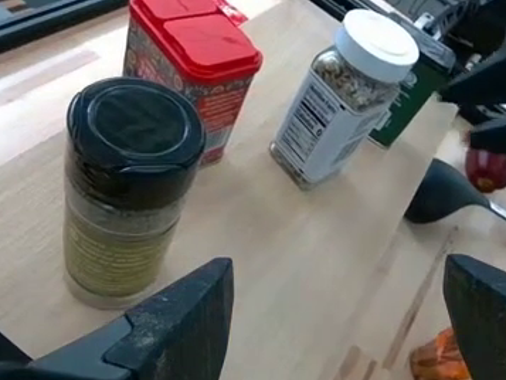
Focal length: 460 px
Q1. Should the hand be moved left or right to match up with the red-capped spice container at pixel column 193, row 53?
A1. left

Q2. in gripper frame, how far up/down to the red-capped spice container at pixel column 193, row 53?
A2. up: 0.045 m

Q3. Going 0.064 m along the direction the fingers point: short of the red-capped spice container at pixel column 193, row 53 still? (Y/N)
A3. Y

